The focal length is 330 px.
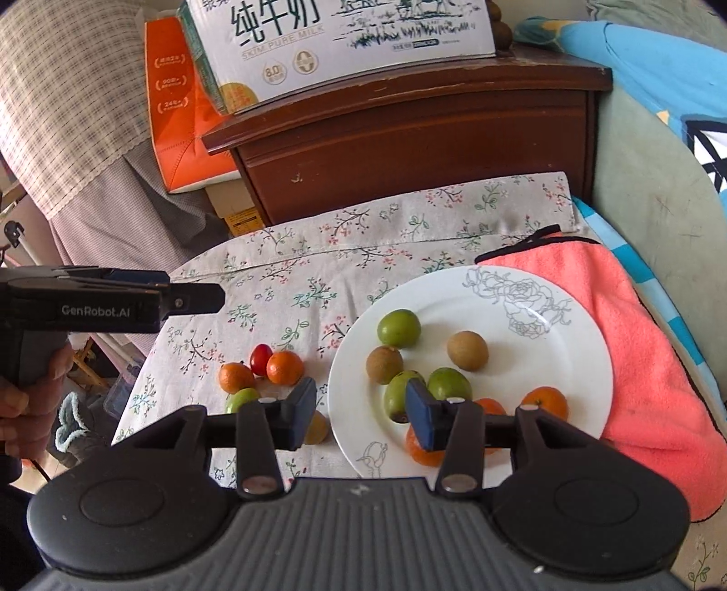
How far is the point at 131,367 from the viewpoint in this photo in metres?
0.743

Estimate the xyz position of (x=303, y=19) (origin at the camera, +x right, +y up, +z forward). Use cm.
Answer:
(-6.3, 33.0, 28.2)

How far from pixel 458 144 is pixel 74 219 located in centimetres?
64.1

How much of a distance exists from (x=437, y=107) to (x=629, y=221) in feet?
0.838

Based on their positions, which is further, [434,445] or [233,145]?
[233,145]

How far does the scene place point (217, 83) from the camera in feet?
1.112

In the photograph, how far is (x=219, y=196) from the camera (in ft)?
1.783

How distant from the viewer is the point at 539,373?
0.206 metres

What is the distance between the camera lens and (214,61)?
316mm

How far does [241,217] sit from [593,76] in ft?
1.956

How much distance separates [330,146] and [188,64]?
13.63 inches

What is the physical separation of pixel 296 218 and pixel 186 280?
0.586 feet

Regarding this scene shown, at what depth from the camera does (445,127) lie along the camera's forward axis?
327 mm

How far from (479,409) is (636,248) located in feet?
1.155

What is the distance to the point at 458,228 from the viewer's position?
0.353 meters

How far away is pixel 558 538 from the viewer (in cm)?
3.8

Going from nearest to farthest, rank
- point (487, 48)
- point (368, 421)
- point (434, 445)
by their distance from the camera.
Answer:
point (434, 445) < point (368, 421) < point (487, 48)

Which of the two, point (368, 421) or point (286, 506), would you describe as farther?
point (368, 421)

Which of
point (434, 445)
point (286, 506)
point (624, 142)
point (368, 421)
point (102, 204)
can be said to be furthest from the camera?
point (102, 204)

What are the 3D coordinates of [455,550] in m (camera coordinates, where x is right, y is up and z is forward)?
(0.015, -0.037, 0.040)

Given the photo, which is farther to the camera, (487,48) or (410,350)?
(487,48)

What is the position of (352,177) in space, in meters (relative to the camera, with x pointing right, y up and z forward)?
(-0.007, 0.152, 0.384)

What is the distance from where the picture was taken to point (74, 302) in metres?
0.110
